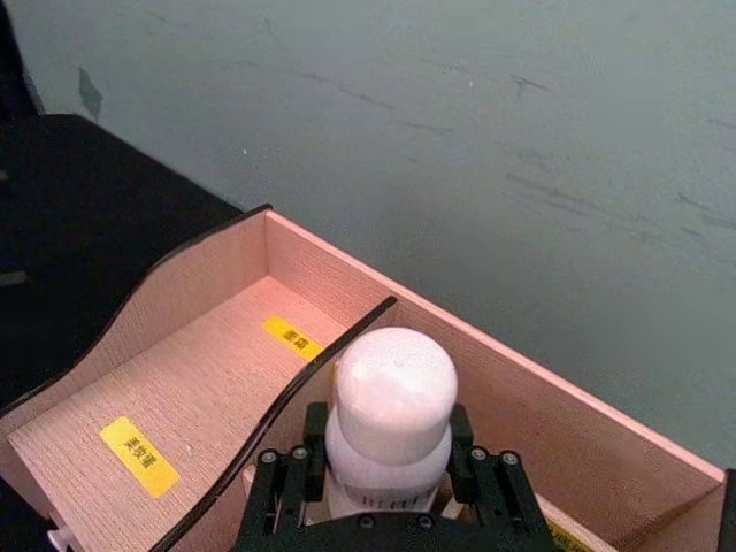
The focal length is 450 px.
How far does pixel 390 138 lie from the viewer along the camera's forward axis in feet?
1.162

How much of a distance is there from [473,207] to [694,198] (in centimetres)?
13.6

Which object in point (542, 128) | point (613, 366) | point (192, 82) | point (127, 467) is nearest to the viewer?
point (127, 467)

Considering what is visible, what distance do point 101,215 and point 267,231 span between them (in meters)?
0.310

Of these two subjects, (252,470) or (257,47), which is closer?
(252,470)

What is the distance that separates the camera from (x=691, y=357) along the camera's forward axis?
29.0 cm

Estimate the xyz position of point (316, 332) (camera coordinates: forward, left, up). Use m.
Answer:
(0.289, 0.031, -0.036)

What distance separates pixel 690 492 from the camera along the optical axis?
187 millimetres

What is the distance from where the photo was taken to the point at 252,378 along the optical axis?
258mm

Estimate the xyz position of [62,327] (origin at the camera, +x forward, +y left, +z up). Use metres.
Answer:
(0.380, 0.256, -0.043)

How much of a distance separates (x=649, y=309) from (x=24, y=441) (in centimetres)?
36.4

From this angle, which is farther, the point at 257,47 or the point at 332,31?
the point at 257,47

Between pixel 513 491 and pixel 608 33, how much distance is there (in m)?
0.234

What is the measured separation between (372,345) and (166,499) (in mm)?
144

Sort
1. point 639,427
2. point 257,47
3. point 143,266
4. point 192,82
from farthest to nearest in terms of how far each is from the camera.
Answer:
point 192,82 → point 143,266 → point 257,47 → point 639,427

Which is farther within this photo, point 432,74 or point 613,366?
point 613,366

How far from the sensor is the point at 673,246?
0.870ft

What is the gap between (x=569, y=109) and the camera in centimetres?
26.4

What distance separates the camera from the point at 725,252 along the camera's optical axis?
250 millimetres

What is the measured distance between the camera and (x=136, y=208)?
0.519 meters

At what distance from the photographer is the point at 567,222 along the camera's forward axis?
0.298 metres

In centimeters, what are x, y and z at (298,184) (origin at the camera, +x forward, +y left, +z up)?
(45.2, 6.6, 9.1)

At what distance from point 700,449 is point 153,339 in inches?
14.83
